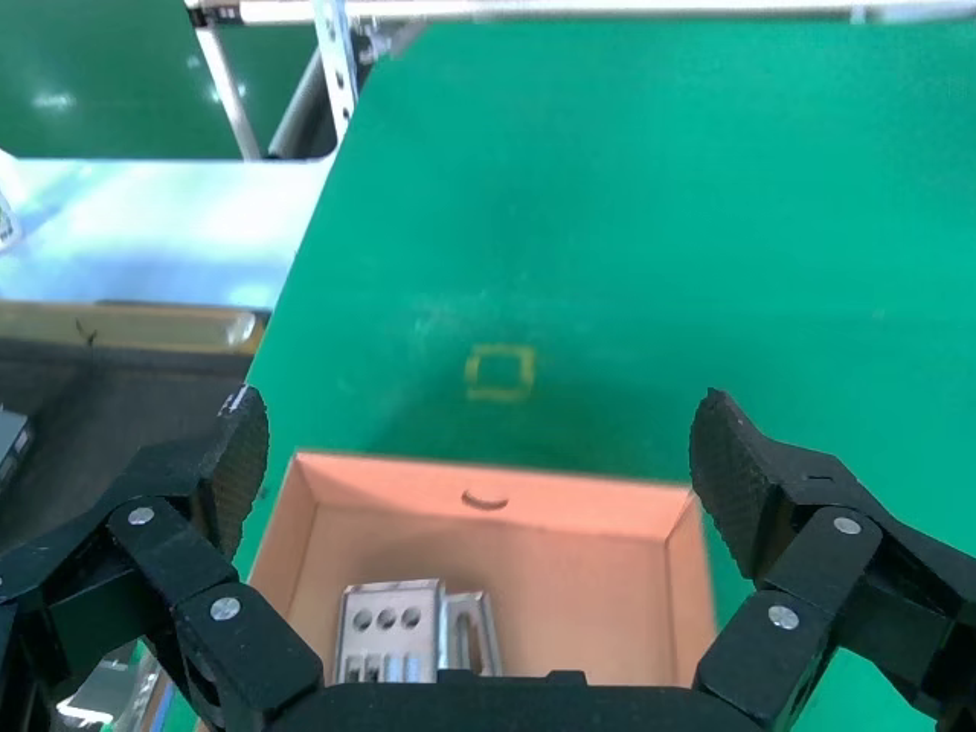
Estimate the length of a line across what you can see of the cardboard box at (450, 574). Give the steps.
Actual span ~ 18.9 cm
Edge pixels: (256, 560), (711, 595)
Apparent span = sqrt((711 - 256)**2 + (595 - 560)**2) = 456 px
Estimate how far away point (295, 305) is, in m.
0.421
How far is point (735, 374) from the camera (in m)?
0.366
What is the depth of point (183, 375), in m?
0.524
